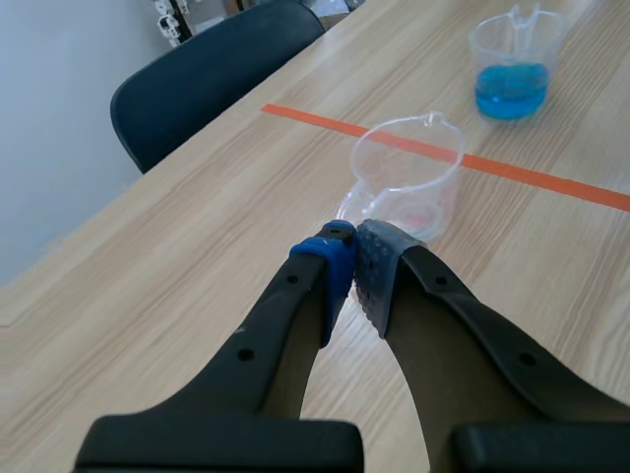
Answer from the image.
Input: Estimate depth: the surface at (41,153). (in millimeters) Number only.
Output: 1508
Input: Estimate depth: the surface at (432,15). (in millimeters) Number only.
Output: 677
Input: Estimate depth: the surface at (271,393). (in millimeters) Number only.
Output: 63
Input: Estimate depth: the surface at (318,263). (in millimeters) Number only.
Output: 98
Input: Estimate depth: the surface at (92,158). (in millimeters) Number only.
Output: 1661
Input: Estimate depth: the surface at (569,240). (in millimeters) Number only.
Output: 329
